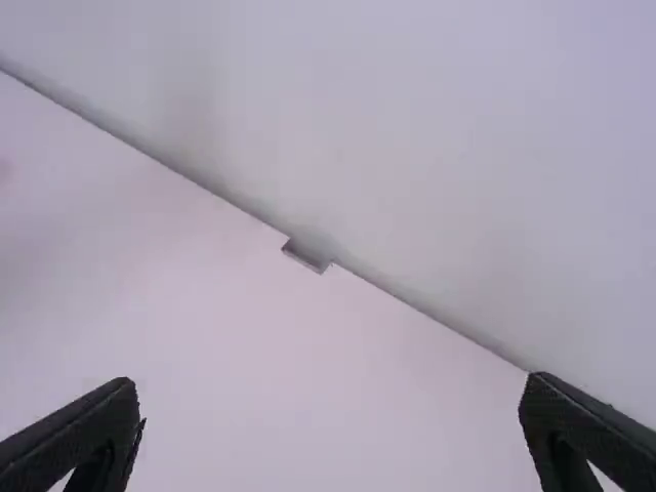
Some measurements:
Do you think point (575, 15) or point (463, 385) is closer to the camera?
[1] point (463, 385)
[2] point (575, 15)
[2] point (575, 15)
Give me the depth of point (158, 86).
[1] 0.550 meters
[2] 1.146 meters
[1] 0.550 meters
What's the distance from my viewpoint to point (475, 239)?
[1] 0.457 meters
[2] 0.259 meters
[3] 0.083 meters
[4] 0.146 meters
[1] 0.457 meters
camera to point (476, 279) distance pls
[1] 0.487 meters
[2] 0.856 meters
[1] 0.487 meters
Who is nearer to the camera, point (447, 273) or point (611, 435)?
[1] point (611, 435)
[2] point (447, 273)
[1] point (611, 435)
dist point (476, 279) to point (158, 86)?
[1] 0.062 meters
[2] 0.493 meters
[3] 0.124 meters
[4] 0.247 meters
[2] 0.493 meters
